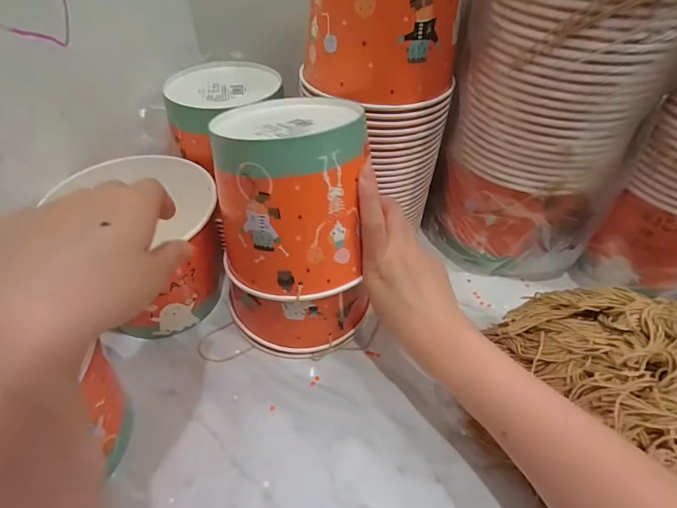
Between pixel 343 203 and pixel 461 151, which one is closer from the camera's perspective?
pixel 343 203

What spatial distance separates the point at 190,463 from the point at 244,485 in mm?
52

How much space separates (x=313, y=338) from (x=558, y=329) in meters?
0.22

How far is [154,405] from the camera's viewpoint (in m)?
0.36

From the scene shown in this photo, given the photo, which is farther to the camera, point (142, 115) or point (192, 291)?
point (142, 115)

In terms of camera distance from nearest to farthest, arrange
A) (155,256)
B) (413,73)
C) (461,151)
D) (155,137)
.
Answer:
(155,256) < (413,73) < (461,151) < (155,137)

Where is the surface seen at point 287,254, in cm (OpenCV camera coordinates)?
(-4.3, 0.1, 32.1)

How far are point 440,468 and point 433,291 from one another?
0.505 feet

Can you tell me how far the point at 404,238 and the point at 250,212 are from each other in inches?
5.41

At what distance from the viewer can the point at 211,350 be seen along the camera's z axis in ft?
1.34

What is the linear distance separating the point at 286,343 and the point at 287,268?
101 mm

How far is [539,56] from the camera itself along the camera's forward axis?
0.33 meters

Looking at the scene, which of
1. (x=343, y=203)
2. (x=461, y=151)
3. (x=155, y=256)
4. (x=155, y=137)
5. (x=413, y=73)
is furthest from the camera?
(x=155, y=137)

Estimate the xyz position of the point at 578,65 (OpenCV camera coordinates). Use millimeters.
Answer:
(184, -144, 308)

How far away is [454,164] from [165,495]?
425mm

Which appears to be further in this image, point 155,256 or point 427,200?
point 427,200

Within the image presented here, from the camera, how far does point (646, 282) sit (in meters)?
0.44

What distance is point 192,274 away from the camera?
37.6 cm

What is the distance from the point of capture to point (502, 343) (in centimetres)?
37.7

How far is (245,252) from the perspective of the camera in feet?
1.10

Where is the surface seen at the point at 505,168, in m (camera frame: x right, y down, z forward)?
(0.164, -0.084, 0.392)

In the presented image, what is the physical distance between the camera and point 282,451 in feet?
1.13

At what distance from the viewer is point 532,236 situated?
1.429 ft
